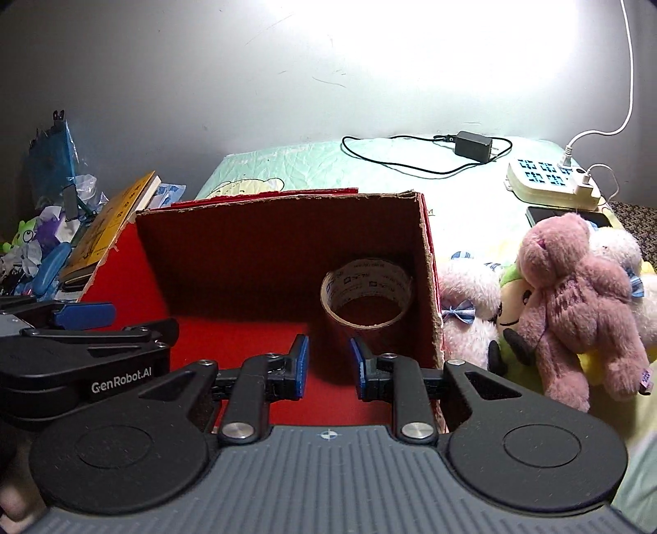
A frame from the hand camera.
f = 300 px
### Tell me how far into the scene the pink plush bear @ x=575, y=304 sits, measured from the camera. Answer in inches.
Estimated at 6.3 inches.

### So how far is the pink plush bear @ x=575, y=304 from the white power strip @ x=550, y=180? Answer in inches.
It comes to 12.8 inches.

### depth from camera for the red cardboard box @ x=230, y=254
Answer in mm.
It's roughly 308 millimetres from the lens.

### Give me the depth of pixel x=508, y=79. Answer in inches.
Maybe 17.5 inches.

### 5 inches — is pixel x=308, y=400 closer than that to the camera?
no

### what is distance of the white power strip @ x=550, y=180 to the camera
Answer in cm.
It's roughly 37.9 centimetres from the lens.

